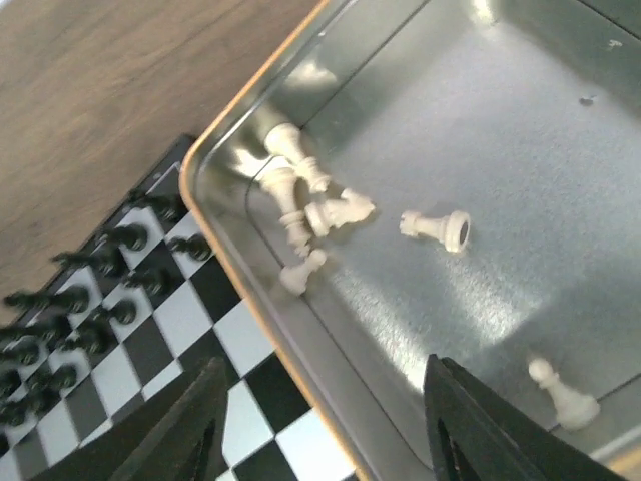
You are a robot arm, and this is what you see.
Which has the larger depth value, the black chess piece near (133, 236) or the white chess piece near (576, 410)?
The black chess piece.
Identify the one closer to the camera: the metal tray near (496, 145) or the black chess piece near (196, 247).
The metal tray.
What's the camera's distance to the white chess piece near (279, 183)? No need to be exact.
~20 cm.
